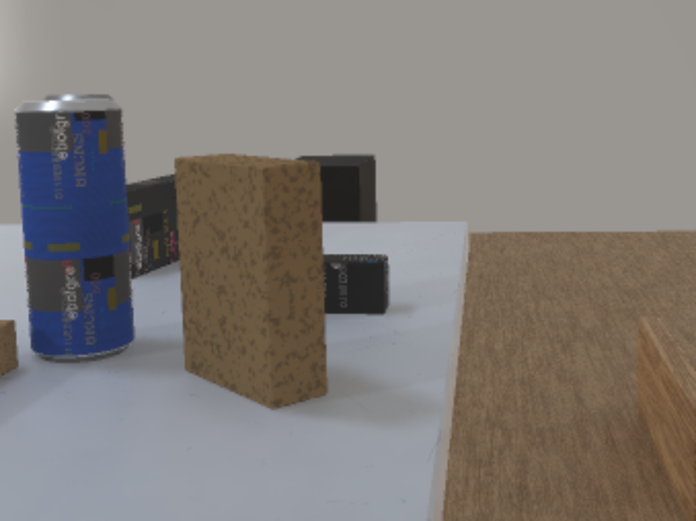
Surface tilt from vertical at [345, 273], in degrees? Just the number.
2
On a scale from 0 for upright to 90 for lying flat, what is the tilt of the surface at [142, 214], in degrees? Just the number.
0
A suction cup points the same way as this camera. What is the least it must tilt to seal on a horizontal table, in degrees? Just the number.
79
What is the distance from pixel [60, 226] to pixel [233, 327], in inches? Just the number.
4.5
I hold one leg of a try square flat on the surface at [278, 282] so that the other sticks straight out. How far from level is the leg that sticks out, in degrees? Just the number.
0
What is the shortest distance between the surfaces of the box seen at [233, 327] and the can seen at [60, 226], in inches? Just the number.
1.9
